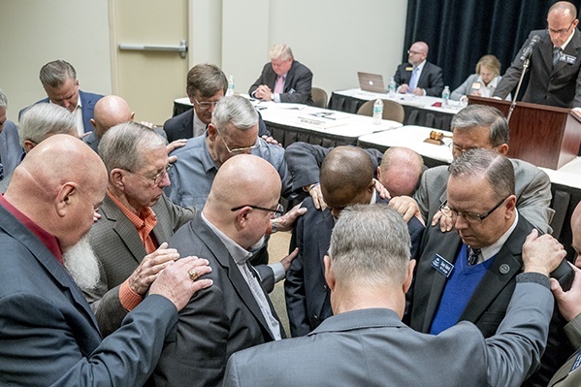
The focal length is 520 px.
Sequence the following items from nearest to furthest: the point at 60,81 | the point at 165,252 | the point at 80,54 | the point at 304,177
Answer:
the point at 165,252, the point at 304,177, the point at 60,81, the point at 80,54

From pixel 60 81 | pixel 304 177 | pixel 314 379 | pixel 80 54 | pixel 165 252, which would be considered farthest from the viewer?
pixel 80 54

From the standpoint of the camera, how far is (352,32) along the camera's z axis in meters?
9.02

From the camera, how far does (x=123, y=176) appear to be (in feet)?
6.68

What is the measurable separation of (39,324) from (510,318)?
127cm

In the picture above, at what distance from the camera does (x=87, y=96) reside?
162 inches

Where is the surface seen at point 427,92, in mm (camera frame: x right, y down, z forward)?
(2020, -1488, 7722)

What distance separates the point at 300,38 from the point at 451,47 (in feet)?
9.12

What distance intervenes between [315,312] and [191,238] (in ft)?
2.56

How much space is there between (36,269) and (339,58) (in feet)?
26.9

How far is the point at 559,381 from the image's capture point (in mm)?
1323

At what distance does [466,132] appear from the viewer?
250cm

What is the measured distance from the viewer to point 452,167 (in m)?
1.84

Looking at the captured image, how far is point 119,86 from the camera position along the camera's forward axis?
7476 millimetres

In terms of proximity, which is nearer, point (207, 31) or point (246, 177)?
point (246, 177)

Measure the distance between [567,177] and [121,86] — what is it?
6.00 meters

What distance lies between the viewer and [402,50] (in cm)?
991

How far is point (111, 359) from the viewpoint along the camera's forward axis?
4.34 ft

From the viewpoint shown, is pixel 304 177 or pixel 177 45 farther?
pixel 177 45

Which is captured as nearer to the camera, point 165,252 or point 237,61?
point 165,252

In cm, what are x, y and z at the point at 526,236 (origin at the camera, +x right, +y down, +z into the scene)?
(82, 15, 181)

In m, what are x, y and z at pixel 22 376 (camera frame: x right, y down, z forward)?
(-0.60, 0.41, 1.17)

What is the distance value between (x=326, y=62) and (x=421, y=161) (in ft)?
20.7
